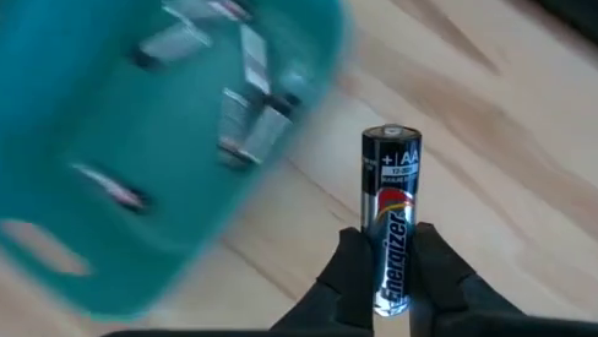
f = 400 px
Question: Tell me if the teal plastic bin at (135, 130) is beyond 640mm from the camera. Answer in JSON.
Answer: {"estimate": false}

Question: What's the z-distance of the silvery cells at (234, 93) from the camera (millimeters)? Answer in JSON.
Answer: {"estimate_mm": 263}

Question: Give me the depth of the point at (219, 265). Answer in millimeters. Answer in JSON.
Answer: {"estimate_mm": 270}

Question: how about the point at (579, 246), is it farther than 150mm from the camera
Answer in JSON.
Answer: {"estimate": true}

